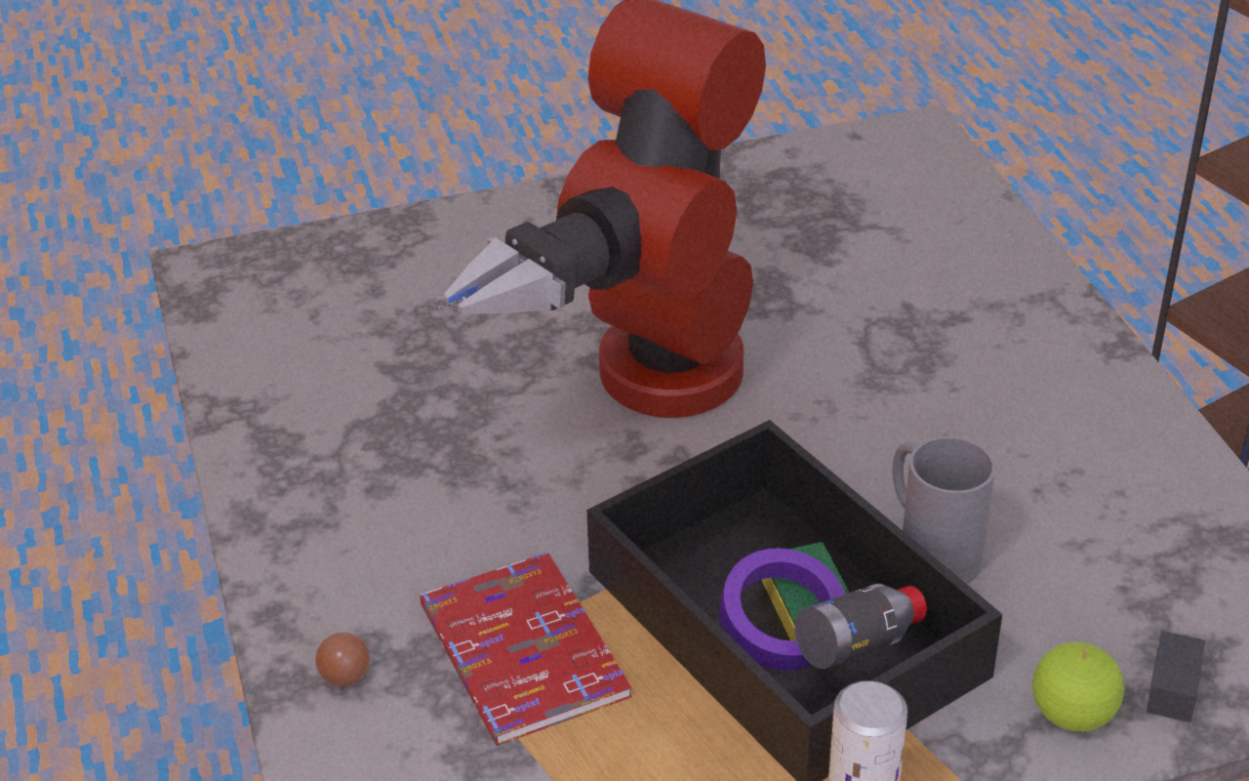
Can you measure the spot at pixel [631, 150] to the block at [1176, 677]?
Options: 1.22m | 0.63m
0.63m
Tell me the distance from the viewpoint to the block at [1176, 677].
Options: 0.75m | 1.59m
1.59m
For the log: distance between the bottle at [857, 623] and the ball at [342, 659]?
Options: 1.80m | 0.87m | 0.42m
0.42m
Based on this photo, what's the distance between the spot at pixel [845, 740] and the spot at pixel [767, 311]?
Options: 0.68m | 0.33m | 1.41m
0.68m
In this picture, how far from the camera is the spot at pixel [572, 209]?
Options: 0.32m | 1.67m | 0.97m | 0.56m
1.67m
